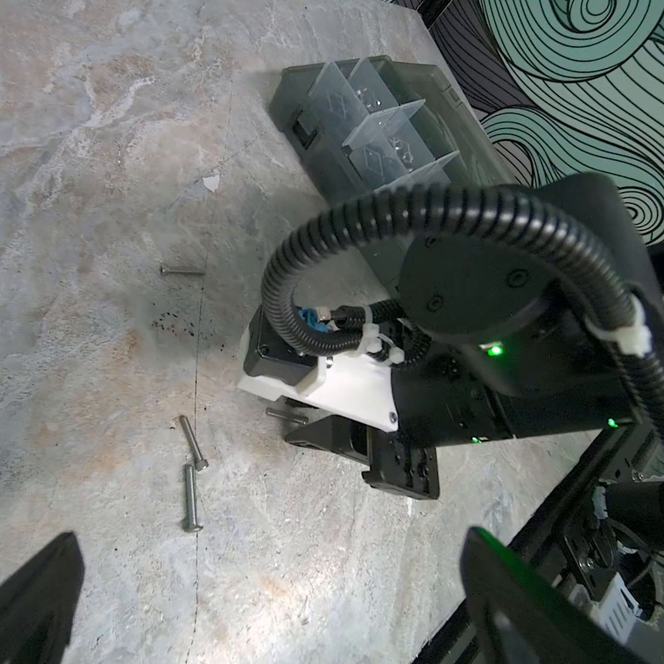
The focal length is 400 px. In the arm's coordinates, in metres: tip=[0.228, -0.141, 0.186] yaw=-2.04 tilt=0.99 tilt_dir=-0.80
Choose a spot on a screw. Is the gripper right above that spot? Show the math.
Screw: at (193, 525)
Spot straight below the gripper: (143, 529)
Error right in the image ≈ 0.029 m
Error up in the image ≈ 0.002 m
Image right, in the arm's axes = (cos(yaw), sin(yaw)) = (cos(-2.04), sin(-2.04)) = (-0.452, -0.892)
Image up, in the arm's axes = (-sin(yaw), cos(yaw)) = (0.892, -0.452)
Move = error right * image right + error up * image up = 0.029 * (-0.452, -0.892) + 0.002 * (0.892, -0.452) = (-0.011, -0.027) m
New position = tip + move = (0.228, -0.141) + (-0.011, -0.027) = (0.217, -0.168) m
Distance to move = sqrt((-0.011)^2 + (-0.027)^2) = 0.029 m
Lined up (within 0.02 m)? 0.029 >= 0.02, so no
